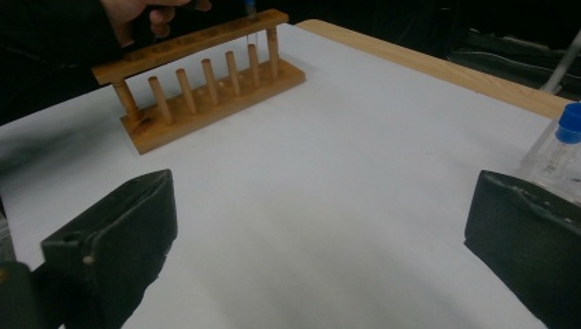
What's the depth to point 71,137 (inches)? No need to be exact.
about 14 inches
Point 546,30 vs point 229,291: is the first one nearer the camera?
no
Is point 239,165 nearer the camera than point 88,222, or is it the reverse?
point 88,222
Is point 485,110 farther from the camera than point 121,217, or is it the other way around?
point 485,110
